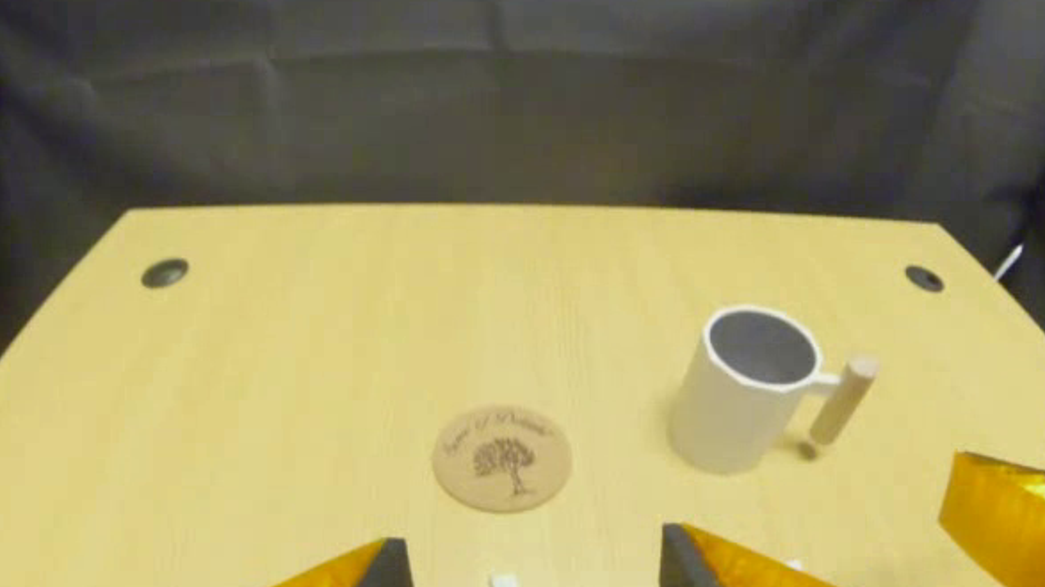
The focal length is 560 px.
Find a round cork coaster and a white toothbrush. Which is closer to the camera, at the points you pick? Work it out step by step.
Round cork coaster: pixel (502, 447), depth ≈ 36.7 cm
White toothbrush: pixel (502, 580), depth ≈ 28.3 cm
Depths: 28.3 < 36.7
Answer: white toothbrush
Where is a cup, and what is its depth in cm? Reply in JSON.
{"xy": [757, 345], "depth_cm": 37.6}
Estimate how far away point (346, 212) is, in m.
0.653
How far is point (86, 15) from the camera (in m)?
0.575
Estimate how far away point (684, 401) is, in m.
0.363
